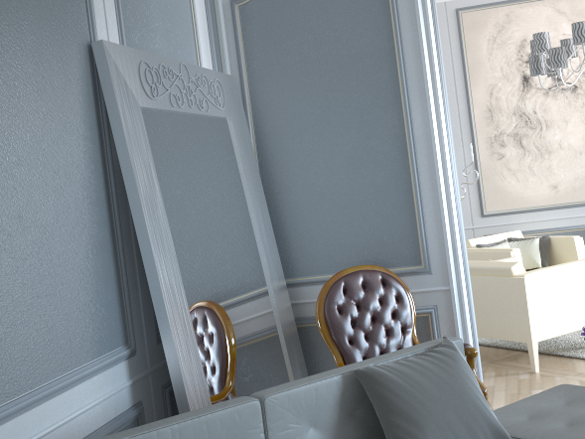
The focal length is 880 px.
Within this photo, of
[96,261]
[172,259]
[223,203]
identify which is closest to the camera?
[96,261]

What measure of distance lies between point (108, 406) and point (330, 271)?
5.63 ft

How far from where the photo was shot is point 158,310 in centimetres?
290

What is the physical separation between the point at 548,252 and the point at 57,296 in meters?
5.21

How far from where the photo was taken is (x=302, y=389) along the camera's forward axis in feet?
8.25

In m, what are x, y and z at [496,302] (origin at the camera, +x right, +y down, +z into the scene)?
(1.22, 0.50, 5.26)

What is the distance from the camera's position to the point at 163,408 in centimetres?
318

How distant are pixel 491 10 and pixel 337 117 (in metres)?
3.85

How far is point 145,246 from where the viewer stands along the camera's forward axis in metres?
2.90

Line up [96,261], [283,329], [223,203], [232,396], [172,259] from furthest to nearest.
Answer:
[283,329] → [223,203] → [232,396] → [172,259] → [96,261]

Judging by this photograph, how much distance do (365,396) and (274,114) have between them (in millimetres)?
1984

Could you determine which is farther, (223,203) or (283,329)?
(283,329)

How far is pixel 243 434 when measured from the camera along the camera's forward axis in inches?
94.5

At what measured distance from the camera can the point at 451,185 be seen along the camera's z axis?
414 cm

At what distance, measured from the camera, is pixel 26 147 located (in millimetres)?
2483

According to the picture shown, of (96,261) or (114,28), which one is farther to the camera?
(114,28)

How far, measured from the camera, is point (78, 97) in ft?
9.21

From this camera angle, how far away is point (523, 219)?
7.58 metres

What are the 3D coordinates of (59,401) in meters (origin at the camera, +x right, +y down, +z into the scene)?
(-0.65, 0.51, 2.52)

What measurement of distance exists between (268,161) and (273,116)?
0.22m

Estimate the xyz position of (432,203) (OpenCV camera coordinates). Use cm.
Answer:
(66, -8, 415)

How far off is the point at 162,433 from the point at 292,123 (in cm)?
229

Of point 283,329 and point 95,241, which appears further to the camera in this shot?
point 283,329
